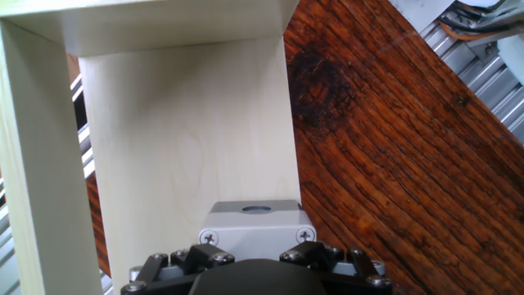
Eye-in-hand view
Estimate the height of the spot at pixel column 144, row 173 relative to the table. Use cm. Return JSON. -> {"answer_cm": 26.0}
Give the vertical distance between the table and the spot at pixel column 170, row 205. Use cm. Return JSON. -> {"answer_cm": 26.1}
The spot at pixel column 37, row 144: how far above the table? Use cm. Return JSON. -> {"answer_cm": 36.2}
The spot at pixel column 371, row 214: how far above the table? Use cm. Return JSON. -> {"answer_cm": 0.0}
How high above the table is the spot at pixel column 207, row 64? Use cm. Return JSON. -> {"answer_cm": 26.1}
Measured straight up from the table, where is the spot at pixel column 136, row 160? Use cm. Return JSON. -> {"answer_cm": 26.1}
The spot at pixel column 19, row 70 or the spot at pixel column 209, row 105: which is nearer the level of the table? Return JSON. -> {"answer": "spot at pixel column 209, row 105"}
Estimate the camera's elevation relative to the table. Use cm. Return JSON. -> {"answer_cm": 57.3}
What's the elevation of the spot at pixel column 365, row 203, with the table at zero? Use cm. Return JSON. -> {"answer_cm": 0.0}
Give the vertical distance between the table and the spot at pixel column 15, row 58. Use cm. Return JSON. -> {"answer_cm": 37.2}
